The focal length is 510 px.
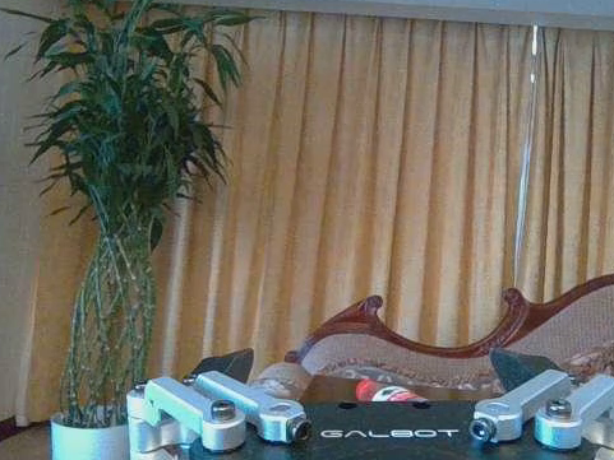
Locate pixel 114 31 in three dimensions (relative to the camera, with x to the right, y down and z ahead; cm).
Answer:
(-74.5, -77.4, 202.9)

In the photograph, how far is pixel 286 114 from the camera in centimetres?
266.6

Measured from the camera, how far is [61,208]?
2.62 metres

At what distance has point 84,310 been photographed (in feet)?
6.43

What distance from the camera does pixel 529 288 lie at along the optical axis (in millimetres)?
2409

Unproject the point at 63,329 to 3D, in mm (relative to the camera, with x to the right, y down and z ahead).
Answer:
(-1246, 513, 2664)

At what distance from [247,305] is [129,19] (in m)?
1.41

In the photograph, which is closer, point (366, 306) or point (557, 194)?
point (366, 306)

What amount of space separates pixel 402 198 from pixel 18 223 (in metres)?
1.91

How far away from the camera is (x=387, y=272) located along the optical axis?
8.285ft

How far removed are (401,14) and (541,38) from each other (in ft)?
2.45

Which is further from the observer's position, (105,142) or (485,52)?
(485,52)

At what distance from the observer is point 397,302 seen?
8.271ft

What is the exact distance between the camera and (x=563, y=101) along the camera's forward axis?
250.8cm

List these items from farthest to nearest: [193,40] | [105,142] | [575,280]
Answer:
[193,40] → [575,280] → [105,142]

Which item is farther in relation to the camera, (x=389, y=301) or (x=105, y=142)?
(x=389, y=301)

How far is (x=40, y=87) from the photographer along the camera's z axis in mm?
2644

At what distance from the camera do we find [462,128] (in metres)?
2.54

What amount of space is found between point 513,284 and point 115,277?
5.946ft

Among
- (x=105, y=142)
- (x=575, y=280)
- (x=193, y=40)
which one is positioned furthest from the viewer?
(x=193, y=40)

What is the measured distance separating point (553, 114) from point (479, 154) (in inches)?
17.37

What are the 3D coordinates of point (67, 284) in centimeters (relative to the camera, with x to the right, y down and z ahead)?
(-124.3, 28.7, 270.6)

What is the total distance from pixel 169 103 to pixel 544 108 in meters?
1.83
